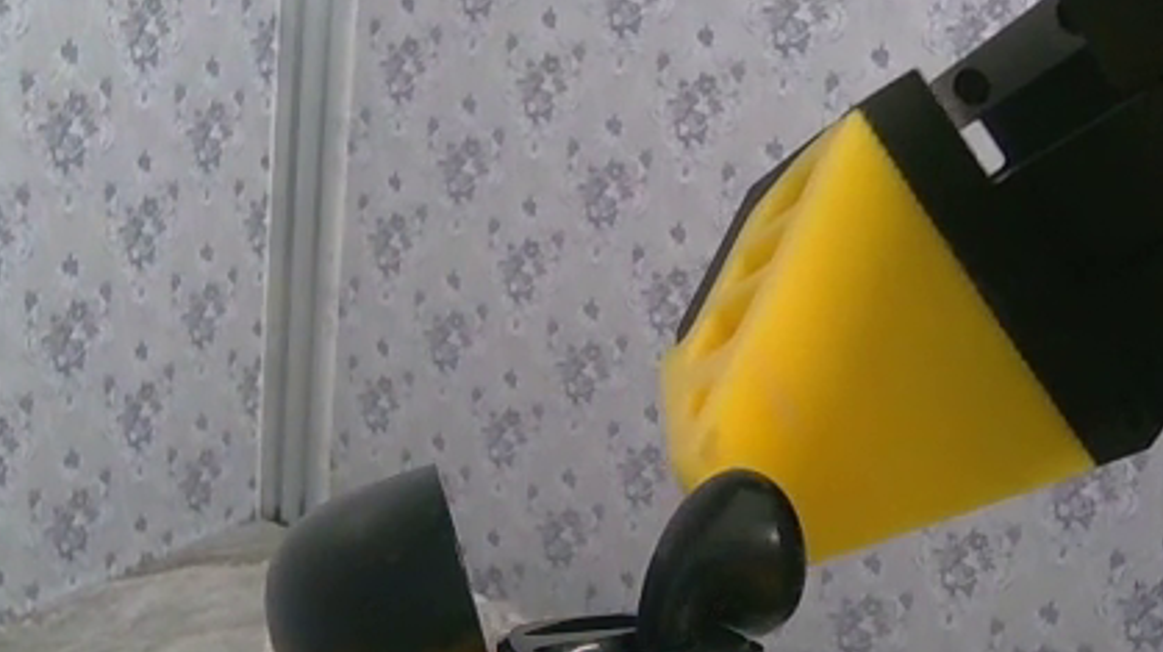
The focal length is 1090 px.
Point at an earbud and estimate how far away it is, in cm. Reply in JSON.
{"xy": [728, 561], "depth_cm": 8.9}
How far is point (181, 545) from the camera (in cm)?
82.9
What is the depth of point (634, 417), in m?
0.780
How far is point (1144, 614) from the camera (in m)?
0.649
